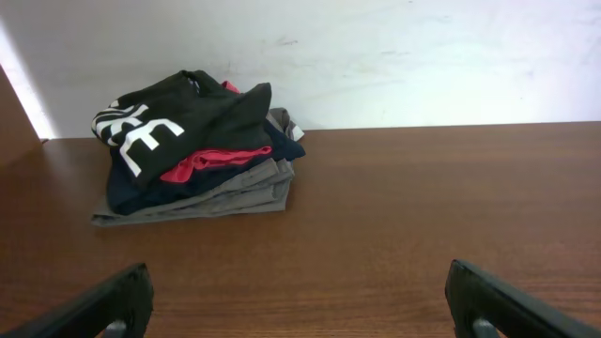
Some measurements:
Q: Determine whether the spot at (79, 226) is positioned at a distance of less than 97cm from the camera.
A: yep
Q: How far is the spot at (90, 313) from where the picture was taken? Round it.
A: 7cm
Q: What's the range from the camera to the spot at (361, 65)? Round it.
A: 57cm
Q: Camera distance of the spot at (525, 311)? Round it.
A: 6cm
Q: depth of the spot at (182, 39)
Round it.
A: 55cm
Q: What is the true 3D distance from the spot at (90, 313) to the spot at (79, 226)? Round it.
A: 41cm
